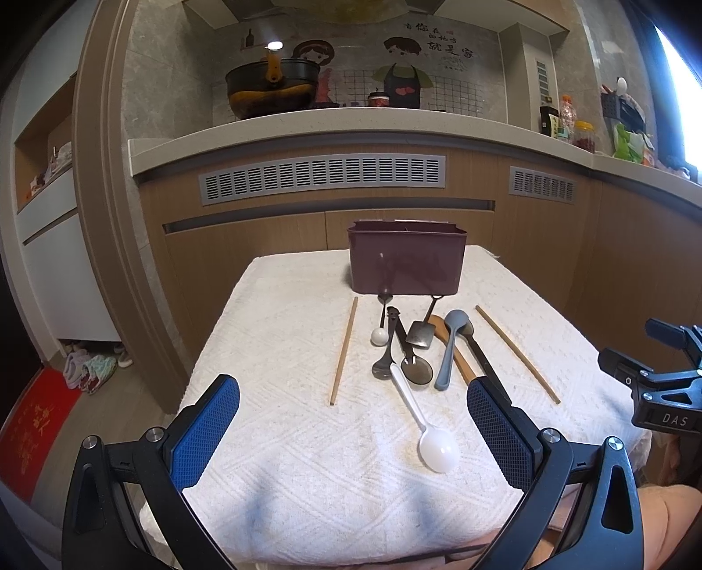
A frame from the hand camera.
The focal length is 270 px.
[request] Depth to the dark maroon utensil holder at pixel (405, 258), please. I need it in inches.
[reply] 15.8 inches
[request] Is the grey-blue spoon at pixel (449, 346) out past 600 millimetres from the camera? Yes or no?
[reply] No
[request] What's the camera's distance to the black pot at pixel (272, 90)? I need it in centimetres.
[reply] 56.7 centimetres
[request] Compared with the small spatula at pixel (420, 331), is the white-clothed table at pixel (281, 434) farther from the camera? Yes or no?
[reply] No
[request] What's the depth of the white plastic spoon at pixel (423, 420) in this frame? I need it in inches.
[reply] 8.7 inches
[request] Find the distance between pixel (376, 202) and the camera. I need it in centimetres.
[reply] 60.6 centimetres
